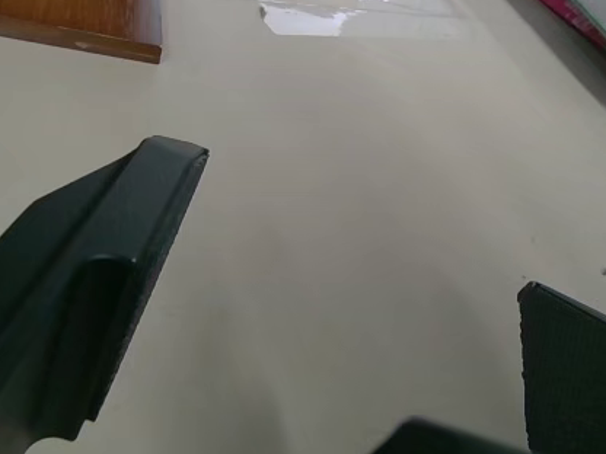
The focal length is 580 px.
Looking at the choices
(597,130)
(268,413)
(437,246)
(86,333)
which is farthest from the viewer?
(597,130)

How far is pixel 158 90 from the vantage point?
0.21m

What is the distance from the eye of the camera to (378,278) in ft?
0.62

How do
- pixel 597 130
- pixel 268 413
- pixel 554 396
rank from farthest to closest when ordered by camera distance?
pixel 597 130 > pixel 268 413 > pixel 554 396

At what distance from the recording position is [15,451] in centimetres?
6.3

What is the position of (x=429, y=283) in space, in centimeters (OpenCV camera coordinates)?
(4.3, 1.9, 19.7)

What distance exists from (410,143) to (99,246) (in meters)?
0.20

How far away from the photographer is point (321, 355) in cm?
16.3

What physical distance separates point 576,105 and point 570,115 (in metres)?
0.02

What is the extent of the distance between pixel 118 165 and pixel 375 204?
0.473ft

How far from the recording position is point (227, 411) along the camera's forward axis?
143mm

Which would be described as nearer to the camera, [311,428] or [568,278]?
[311,428]

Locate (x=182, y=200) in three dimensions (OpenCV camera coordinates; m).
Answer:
(-0.016, -0.004, 0.078)

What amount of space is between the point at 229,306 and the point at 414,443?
0.11 metres

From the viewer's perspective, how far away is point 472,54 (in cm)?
33.2

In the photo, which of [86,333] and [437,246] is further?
[437,246]

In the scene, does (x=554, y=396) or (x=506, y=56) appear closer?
(x=554, y=396)

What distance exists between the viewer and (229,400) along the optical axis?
14.5cm

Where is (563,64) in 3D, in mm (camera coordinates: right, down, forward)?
(172, -108, 369)

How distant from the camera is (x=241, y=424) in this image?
14.2 centimetres

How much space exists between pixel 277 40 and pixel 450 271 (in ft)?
0.44

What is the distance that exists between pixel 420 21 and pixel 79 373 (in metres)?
0.31

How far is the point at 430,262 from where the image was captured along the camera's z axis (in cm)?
20.5
